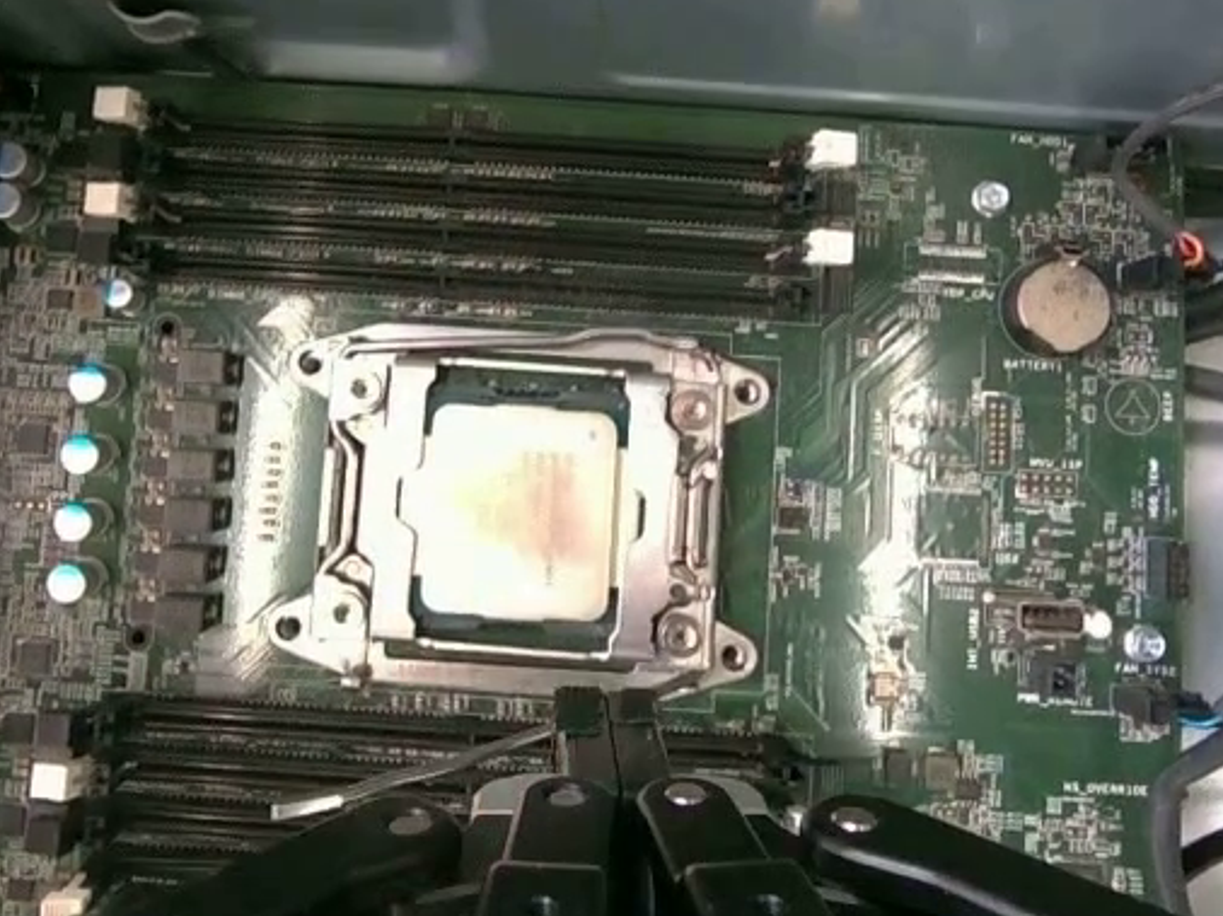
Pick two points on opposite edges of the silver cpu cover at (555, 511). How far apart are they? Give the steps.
True size ≈ 8.2 cm
Edges: (325, 501), (719, 519)
Size in the image = √((719 - 325)² + (519 - 501)²) = 394 px
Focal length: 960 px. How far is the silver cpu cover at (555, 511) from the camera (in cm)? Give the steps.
Depth = focal length · true size / size in the image = 960 · 8.2 / 394 = 20.0 cm
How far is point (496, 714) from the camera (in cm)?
19.9
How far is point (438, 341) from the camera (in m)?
0.203
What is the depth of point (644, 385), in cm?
20.0
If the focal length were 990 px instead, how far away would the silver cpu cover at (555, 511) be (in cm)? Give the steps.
Depth = focal length · true size / size in the image = 990 · 8.2 / 394 = 20.6 cm
